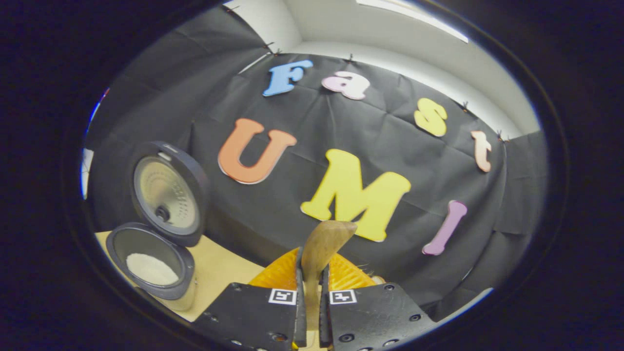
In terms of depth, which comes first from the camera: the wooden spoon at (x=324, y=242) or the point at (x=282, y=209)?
the wooden spoon at (x=324, y=242)
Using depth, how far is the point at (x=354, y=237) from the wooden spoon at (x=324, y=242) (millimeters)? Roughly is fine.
512 millimetres
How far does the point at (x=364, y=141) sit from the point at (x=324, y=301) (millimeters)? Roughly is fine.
644 millimetres
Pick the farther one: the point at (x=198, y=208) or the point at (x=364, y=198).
the point at (x=364, y=198)
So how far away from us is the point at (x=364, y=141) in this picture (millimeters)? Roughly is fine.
594 millimetres
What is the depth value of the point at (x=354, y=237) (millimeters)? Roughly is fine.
556 millimetres
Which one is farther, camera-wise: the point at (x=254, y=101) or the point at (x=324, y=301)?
the point at (x=254, y=101)
